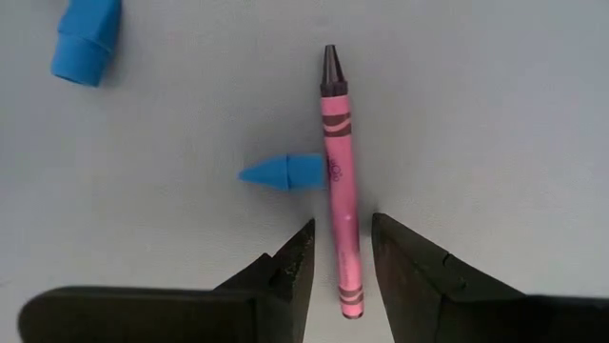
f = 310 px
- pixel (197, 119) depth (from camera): 0.09 metres.
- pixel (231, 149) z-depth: 0.09 metres.
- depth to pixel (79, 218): 0.09 metres.
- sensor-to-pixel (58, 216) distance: 0.09 metres.
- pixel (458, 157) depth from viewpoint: 0.10 metres.
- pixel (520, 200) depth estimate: 0.11 metres.
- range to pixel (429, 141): 0.10 metres.
